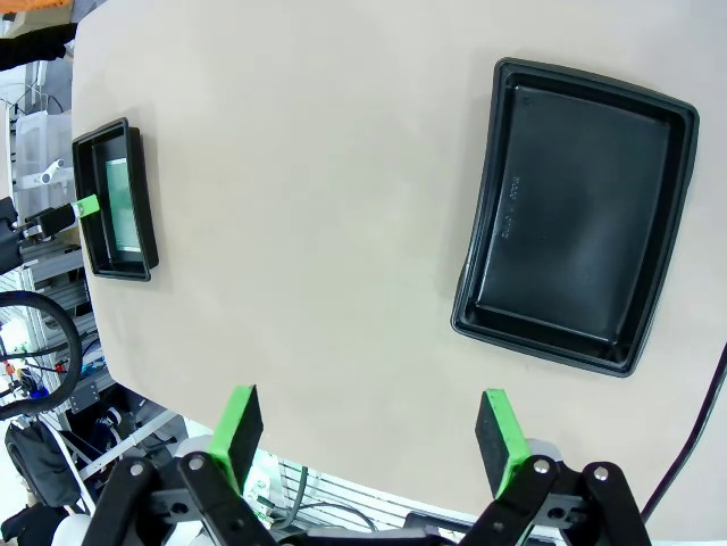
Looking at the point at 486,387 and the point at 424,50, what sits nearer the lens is the point at 424,50.
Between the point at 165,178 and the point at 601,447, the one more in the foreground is the point at 601,447.
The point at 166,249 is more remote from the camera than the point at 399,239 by 11.9 cm.
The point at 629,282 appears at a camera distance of 24.7 cm.
